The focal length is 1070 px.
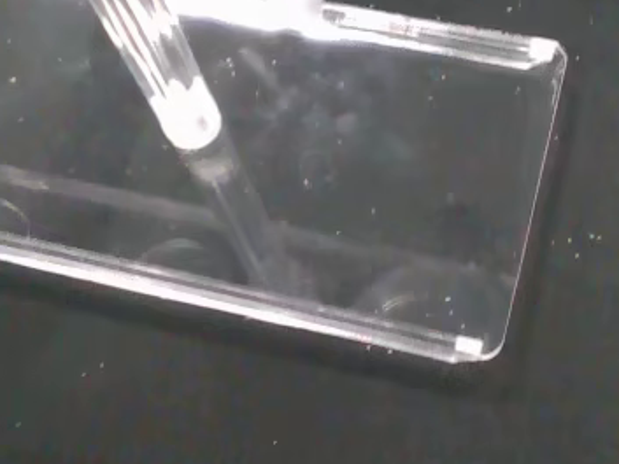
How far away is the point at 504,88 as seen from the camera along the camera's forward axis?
298 mm

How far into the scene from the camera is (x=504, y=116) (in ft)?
0.968

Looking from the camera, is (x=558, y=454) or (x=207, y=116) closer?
(x=558, y=454)

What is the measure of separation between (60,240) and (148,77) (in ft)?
0.193

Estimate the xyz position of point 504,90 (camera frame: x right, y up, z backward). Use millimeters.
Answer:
(55, 40, -298)

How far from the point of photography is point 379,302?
0.281 meters

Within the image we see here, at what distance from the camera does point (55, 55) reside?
328 millimetres

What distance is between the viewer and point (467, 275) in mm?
279

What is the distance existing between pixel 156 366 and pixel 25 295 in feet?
0.144

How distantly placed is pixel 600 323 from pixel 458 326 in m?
0.036

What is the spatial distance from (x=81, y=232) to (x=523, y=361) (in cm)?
12.7

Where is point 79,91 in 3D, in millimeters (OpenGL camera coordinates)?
(-68, 42, -322)

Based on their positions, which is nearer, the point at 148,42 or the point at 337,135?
the point at 148,42

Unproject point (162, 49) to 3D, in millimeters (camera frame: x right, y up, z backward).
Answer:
(-36, 45, -265)

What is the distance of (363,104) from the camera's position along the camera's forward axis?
11.96 inches

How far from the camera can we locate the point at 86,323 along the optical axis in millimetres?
294

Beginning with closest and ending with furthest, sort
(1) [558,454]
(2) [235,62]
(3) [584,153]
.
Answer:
(1) [558,454] < (3) [584,153] < (2) [235,62]

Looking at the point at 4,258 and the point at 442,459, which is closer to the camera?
the point at 442,459

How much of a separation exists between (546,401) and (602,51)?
0.340ft

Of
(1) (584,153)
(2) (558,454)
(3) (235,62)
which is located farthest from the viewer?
(3) (235,62)

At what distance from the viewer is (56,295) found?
0.978ft

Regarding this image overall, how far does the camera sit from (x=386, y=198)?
292 millimetres

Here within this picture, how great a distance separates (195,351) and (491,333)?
78 mm
